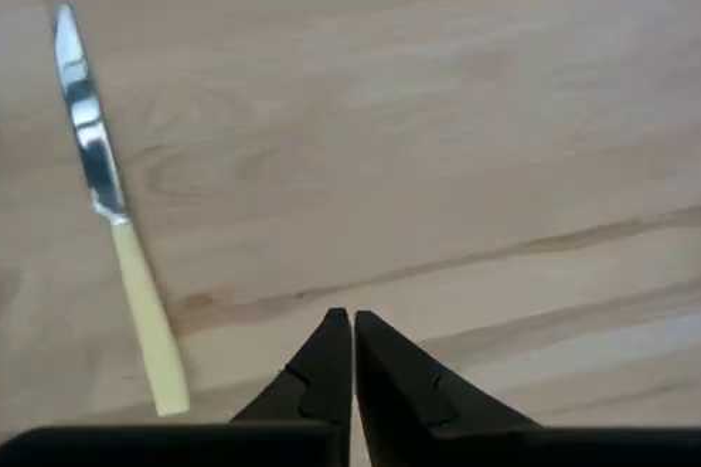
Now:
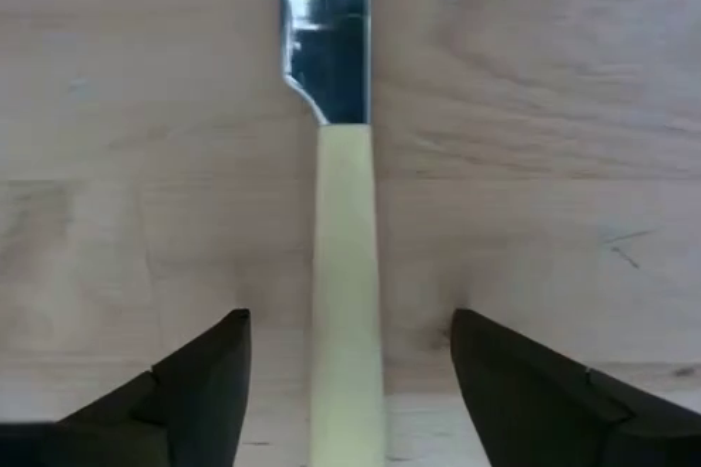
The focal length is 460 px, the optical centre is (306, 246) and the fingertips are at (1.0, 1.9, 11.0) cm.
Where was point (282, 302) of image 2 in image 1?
[117, 304]
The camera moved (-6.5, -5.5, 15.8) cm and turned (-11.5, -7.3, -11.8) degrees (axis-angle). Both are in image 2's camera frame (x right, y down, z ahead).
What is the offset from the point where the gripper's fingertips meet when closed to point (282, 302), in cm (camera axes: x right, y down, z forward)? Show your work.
Same point in image 1: (117, 304)
Lens distortion: small
Without the rotation = (117, 304) rotated by (11.5, 7.3, 11.8) degrees = (184, 179)
Shift in y = 179 - 302 = -123 px
Pixels from centre = 179 - 246 = -67 px
Depth = (focal length × move down - pixels from centre × move ahead) / shift = (460 × (-5.5) - (-67) × 15.8) / (-123) = (-2530 - (-1058.6)) / (-123) = -1471.4 / (-123) = 12.0 cm
Right of the camera = (x - centre x) × depth / focal length = (282 - 306) × 12.0 / 460 = -0.6 cm
Down from the camera = (y - centre y) × depth / focal length = (302 - 246) × 12.0 / 460 = 1.5 cm
From the fingertips = (right, down, depth) - fingertips = (-0.6, 1.5, 12.0) - (1.0, 1.9, 11.0) = (-1.6, -0.4, 1.0) cm
Would closing now pinch that exact spot? maybe
